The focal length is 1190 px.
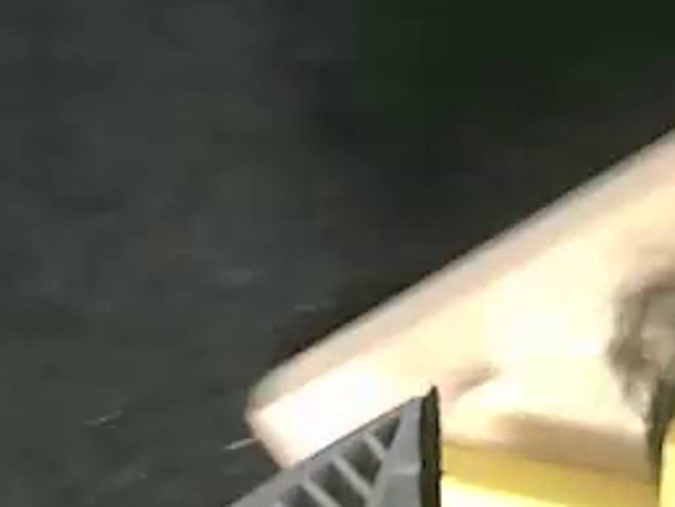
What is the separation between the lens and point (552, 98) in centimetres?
11.6

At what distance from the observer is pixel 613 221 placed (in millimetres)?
116

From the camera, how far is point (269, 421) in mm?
132

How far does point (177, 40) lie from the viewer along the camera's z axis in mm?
119

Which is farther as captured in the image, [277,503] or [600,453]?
[600,453]

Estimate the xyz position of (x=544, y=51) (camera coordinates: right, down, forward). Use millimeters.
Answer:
(20, -20, 114)

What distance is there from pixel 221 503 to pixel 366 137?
0.157 ft

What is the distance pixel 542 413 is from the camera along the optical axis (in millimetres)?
128

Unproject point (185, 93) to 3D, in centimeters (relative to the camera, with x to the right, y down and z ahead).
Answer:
(-1.5, -1.6, 12.1)

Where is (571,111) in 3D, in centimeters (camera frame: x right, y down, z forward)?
(2.3, -1.4, 11.6)

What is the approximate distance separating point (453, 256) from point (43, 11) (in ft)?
0.152

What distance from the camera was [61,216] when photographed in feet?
0.421

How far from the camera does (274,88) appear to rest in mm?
119

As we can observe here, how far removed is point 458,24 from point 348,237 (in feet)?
0.083

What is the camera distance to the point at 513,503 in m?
0.129

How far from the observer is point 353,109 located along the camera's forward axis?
0.119m

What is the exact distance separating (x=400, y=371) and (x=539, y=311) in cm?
1.6

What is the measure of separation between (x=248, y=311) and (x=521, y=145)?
0.114 feet
